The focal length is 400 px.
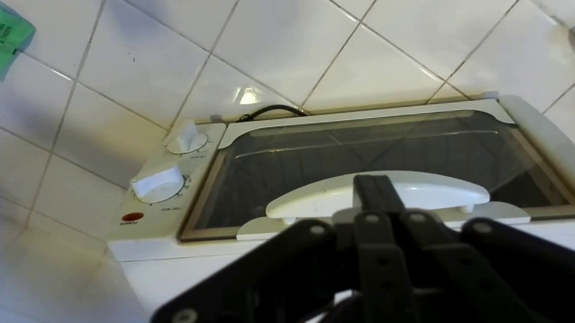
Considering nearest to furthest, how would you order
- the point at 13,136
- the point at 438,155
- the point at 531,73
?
the point at 438,155, the point at 531,73, the point at 13,136

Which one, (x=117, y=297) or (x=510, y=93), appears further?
(x=117, y=297)

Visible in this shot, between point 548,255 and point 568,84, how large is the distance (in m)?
0.38

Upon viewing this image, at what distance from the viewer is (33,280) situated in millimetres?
543

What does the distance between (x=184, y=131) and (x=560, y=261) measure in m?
0.34

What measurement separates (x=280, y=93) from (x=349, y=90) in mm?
75

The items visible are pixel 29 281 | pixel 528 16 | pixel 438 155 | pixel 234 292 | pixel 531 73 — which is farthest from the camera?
pixel 29 281

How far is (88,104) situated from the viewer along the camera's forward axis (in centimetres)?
46.3

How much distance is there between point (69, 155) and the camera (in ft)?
1.66

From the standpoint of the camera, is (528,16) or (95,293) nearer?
(528,16)

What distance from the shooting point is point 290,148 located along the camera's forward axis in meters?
0.38

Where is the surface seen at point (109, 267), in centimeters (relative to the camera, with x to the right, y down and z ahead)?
(-26.1, 15.6, 59.5)

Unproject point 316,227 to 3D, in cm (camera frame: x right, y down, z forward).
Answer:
(0.9, 2.0, 12.0)

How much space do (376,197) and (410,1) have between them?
0.959ft

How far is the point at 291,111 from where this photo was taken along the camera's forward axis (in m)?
0.44

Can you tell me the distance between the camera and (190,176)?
1.144ft

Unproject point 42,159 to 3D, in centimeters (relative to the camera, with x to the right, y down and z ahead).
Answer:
(-30.9, -0.3, 51.3)

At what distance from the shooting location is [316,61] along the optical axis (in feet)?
1.34

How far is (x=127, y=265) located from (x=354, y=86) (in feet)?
0.91

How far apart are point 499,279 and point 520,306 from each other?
1.3cm

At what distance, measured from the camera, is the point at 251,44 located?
40.6 cm

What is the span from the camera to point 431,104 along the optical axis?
1.301 ft

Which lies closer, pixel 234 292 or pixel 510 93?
pixel 234 292
